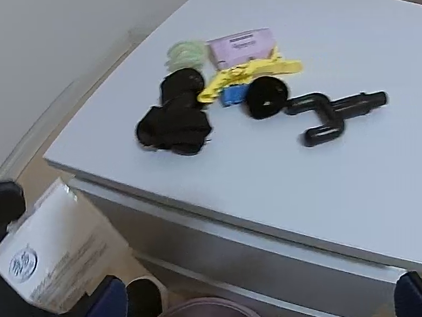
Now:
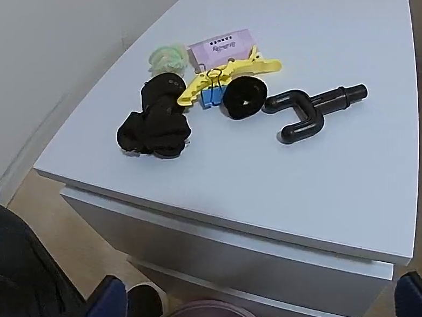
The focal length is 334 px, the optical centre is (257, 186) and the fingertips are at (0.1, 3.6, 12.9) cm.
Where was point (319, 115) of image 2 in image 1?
[340, 119]
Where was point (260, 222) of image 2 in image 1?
[274, 223]
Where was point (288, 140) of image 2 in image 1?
[310, 143]
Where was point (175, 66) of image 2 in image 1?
[195, 61]
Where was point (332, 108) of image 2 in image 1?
[353, 113]
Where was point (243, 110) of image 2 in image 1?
[265, 110]
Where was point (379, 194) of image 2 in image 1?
[397, 200]
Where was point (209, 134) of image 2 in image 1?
[229, 133]
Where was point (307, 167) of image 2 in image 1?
[325, 170]
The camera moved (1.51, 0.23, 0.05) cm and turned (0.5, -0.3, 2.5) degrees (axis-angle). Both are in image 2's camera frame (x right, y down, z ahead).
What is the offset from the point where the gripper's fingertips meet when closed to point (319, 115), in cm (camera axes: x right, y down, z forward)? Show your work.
In image 1: (340, 119)
Lens distortion: small
Corrected for the turn = (340, 119) rotated by (-0.5, 0.3, -2.5) degrees = (339, 118)
Parallax in x = 339 - 319 = 20 px
Pixels from centre = 339 - 257 = 82 px
Depth = (focal length · move right - pixels from centre · move ahead) / parallax = (334 · 1.51 - 82 · 0.05) / 20 = (504.34 - 4.1) / 20 = 500.24 / 20 = 25.0 cm
Right of the camera ≈ 4.7 cm
Down from the camera ≈ -5.5 cm
From the fingertips = (right, down, depth) - fingertips = (4.7, -5.5, 25.0) - (0.1, 3.6, 12.9) = (4.6, -9.1, 12.1) cm
Would the fingertips close on that exact spot? no
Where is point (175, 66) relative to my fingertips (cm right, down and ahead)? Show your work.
In image 1: (195, 61)
Lens distortion: noticeable, but triangulation still works here
Corrected for the turn = (195, 61) rotated by (-0.5, 0.3, -2.5) degrees = (192, 67)
Parallax in x = 192 - 175 = 17 px
Pixels from centre = 192 - 257 = -65 px
Depth = (focal length · move right - pixels from centre · move ahead) / parallax = (334 · 1.51 - (-65) · 0.05) / 17 = (504.34 - (-3.25)) / 17 = 507.59 / 17 = 29.9 cm
Right of the camera ≈ -7.9 cm
Down from the camera ≈ -11.5 cm
From the fingertips = (right, down, depth) - fingertips = (-7.9, -11.5, 29.9) - (0.1, 3.6, 12.9) = (-8.0, -15.1, 17.0) cm
Would the fingertips close on that exact spot? no
